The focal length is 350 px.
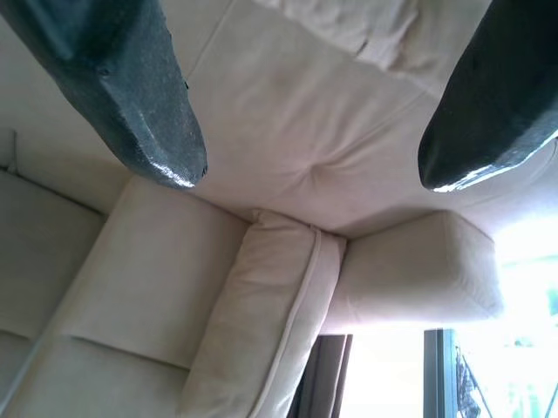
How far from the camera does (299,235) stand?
2.828 feet

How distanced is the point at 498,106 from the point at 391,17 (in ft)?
0.89

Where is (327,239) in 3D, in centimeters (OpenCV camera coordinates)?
(12.5, 7.3, 89.6)

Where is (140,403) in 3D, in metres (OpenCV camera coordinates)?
(-0.322, 0.451, 0.804)

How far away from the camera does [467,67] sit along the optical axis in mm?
80

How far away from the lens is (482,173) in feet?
0.27

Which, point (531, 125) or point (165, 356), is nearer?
point (531, 125)

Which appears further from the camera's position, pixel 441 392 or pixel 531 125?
pixel 441 392

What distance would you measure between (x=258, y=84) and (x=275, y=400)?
0.71m

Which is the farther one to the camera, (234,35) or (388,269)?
(388,269)

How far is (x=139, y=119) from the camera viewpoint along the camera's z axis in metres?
0.06

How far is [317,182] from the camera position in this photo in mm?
740

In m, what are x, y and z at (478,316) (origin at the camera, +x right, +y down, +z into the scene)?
(0.429, 0.227, 0.739)

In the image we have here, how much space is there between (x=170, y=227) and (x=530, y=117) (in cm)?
85.9

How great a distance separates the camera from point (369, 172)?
26.59 inches

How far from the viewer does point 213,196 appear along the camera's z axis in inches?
34.40

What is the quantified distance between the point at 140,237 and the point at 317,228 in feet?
1.43

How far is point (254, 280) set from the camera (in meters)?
0.84

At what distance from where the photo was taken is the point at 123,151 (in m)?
0.07

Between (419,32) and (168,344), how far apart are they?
0.82 m

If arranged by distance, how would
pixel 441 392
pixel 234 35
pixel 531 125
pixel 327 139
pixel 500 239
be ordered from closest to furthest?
1. pixel 531 125
2. pixel 234 35
3. pixel 327 139
4. pixel 500 239
5. pixel 441 392

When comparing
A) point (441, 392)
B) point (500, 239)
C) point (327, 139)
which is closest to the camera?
point (327, 139)

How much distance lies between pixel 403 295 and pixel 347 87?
19.73 inches
